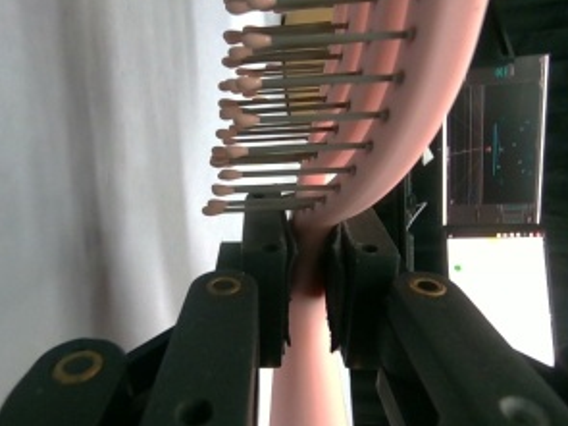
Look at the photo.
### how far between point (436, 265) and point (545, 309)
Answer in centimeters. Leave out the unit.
42.8

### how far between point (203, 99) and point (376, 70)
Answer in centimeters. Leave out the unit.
9.6

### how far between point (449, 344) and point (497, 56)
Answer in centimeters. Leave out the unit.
187.4

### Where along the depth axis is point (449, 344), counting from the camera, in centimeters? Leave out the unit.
6.0

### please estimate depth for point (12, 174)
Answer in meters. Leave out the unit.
0.078

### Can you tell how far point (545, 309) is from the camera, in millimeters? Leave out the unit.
1657

